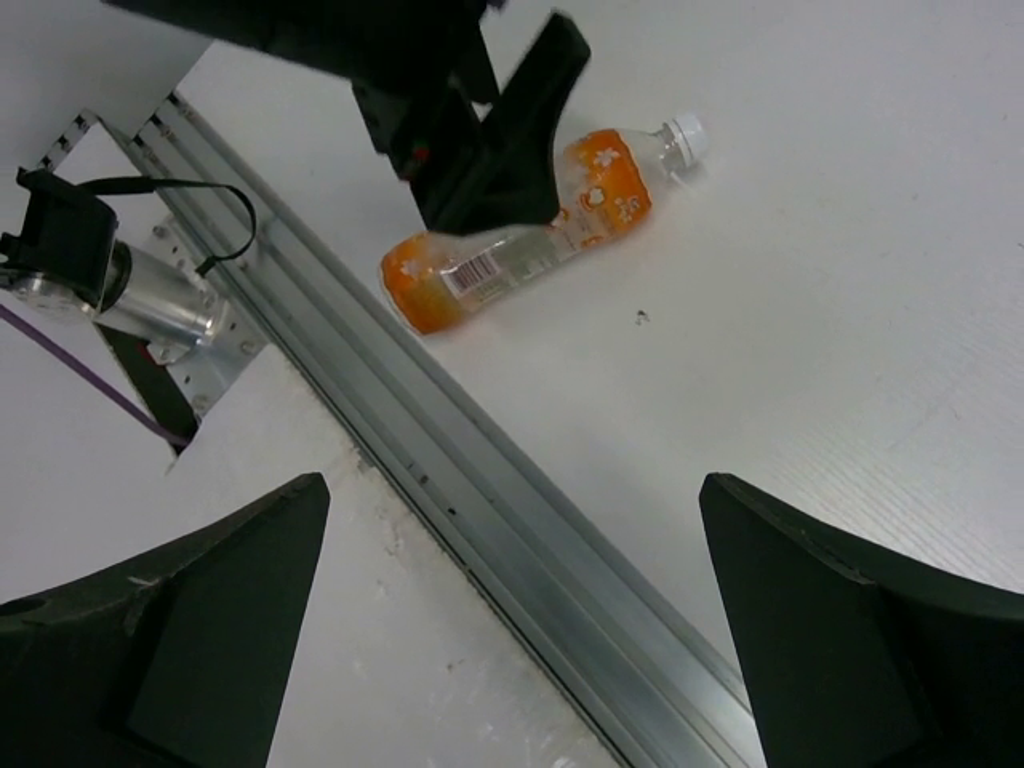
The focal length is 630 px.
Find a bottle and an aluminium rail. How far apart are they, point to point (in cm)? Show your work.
Bottle: pixel (528, 247), depth ≈ 39.3 cm
Aluminium rail: pixel (528, 546), depth ≈ 39.3 cm
Difference in the image plane ≈ 18.7 cm
Depth difference = 39.3 − 39.3 = 0.0 cm
Total distance = √(difference in the image plane² + depth difference²) = √(18.7² + 0.0²) = 18.7 cm
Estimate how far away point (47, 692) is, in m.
0.06
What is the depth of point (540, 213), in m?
0.32
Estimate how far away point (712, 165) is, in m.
0.41
